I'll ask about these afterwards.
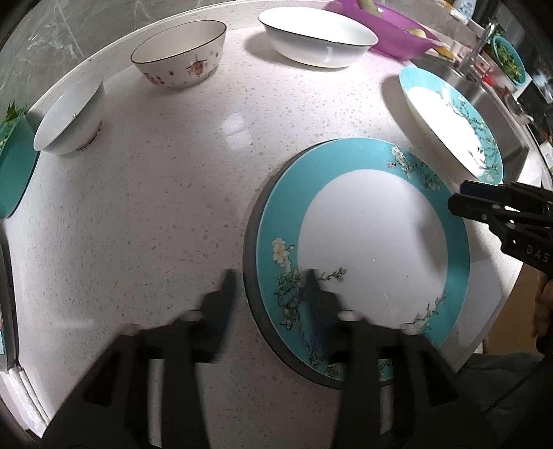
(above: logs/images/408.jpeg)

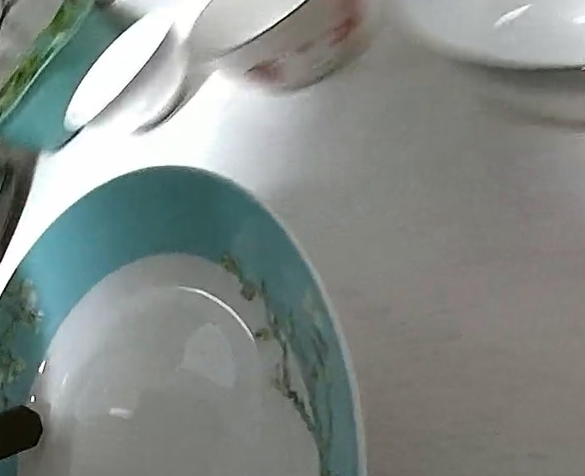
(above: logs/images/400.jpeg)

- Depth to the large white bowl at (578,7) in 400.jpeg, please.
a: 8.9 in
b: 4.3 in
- a
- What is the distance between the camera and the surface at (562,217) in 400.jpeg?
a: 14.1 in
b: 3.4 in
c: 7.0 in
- c
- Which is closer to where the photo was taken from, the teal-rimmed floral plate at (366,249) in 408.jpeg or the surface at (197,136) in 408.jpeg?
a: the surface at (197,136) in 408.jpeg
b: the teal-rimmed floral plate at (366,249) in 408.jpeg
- b
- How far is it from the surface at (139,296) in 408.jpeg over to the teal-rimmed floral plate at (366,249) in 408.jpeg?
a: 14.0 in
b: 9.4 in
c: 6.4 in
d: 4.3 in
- c
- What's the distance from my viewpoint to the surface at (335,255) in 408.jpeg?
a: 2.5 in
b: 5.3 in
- b
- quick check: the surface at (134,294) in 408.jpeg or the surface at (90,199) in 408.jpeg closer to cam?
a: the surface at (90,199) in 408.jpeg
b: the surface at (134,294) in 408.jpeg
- b
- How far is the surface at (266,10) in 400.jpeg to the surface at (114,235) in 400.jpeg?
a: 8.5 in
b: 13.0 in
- a
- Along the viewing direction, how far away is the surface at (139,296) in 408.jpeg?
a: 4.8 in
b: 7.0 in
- a
